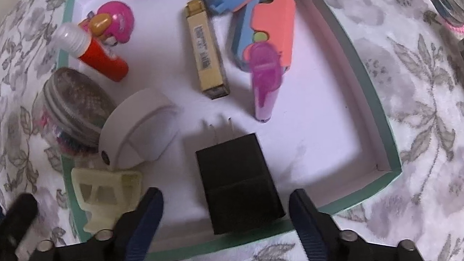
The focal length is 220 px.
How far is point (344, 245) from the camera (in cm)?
6.5
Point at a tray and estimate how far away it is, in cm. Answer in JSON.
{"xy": [337, 148], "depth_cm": 14.1}
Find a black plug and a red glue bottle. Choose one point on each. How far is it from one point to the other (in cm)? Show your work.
Black plug: pixel (243, 201), depth ≈ 11.8 cm
Red glue bottle: pixel (70, 37), depth ≈ 11.1 cm
Offset across the image ≈ 14.9 cm
Depth offset = 11.8 - 11.1 = 0.7 cm
Total distance = √(offset across the image² + depth offset²) = √(14.9² + 0.7²) = 14.9 cm
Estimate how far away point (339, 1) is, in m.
0.16
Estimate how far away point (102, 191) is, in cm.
13.9
